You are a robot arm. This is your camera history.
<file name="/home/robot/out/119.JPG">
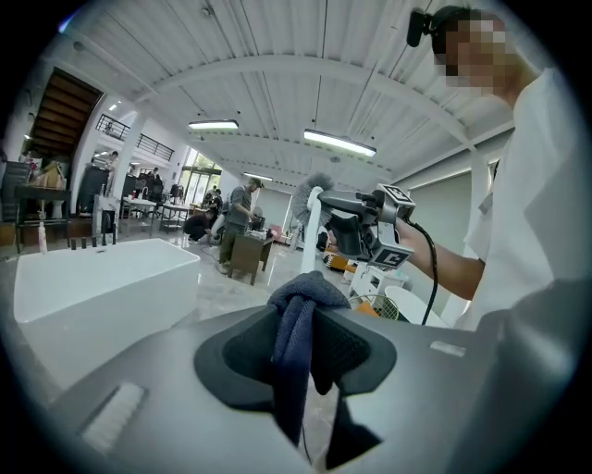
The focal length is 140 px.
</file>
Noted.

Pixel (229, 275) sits 2.07 m from the camera.
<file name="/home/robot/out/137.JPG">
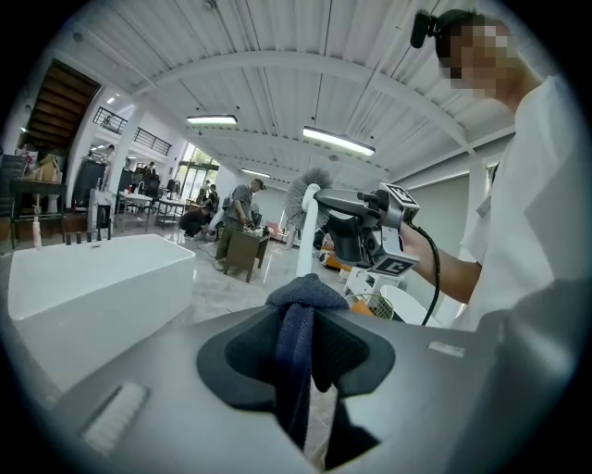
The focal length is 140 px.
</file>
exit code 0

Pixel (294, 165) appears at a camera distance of 4.20 m.
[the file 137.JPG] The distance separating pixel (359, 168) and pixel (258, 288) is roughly 3.26 m.
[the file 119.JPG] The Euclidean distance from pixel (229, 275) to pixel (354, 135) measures 3.22 m.
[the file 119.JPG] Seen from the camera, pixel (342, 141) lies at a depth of 1.86 m.
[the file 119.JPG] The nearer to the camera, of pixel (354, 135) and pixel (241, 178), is pixel (354, 135).
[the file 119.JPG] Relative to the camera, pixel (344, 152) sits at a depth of 2.75 m.
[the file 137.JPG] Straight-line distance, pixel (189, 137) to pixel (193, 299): 4.53 m.
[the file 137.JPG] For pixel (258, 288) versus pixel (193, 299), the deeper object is pixel (258, 288).
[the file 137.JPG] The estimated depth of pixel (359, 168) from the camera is 2.90 m.
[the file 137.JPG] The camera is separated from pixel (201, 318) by 1.10 m.
